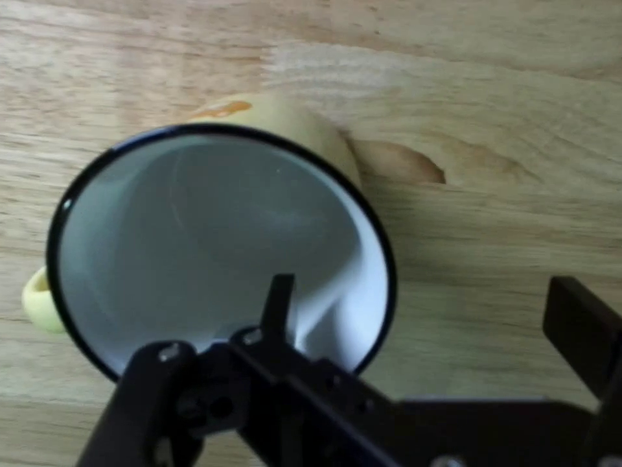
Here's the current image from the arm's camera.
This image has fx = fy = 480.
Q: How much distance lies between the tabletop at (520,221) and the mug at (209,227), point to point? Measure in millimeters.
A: Roughly 141 millimeters.
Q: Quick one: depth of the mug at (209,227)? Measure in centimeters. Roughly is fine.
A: Roughly 21 centimeters.
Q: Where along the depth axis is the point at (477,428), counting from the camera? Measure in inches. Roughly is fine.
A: Roughly 3 inches.
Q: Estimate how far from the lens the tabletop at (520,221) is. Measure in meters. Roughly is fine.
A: Roughly 0.22 meters.
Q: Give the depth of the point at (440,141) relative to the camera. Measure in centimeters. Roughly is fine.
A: Roughly 20 centimeters.
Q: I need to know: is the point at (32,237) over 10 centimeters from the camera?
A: Yes.
